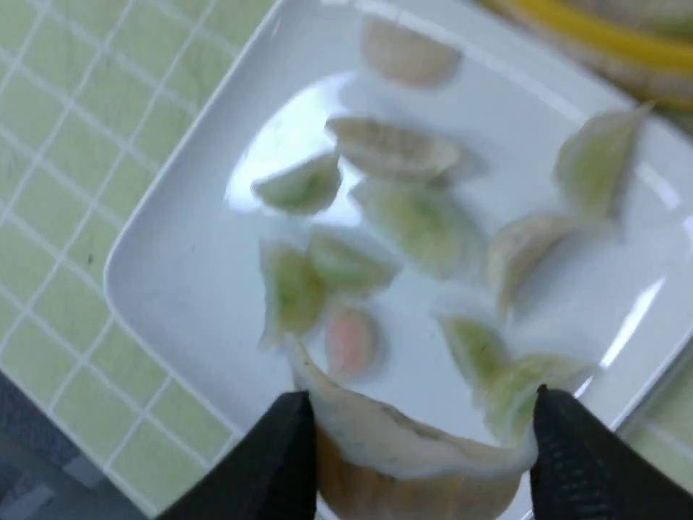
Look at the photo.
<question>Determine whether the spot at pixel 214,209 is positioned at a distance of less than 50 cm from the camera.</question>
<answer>yes</answer>
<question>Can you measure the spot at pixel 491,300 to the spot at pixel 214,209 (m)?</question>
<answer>0.148 m</answer>
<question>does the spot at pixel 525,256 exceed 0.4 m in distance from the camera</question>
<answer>no</answer>
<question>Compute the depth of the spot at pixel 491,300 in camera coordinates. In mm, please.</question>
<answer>It's 288 mm away.</answer>
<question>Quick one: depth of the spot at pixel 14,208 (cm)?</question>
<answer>Roughly 39.5 cm.</answer>
